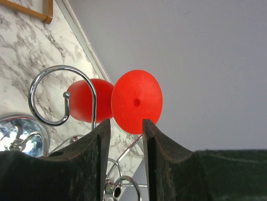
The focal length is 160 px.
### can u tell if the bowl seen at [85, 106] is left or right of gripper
To reach the bowl seen at [85, 106], the hand has to go left.

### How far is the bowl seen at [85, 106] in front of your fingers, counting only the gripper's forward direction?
Along the gripper's pointing direction, the bowl seen at [85, 106] lies ahead of the fingertips by 3 in.

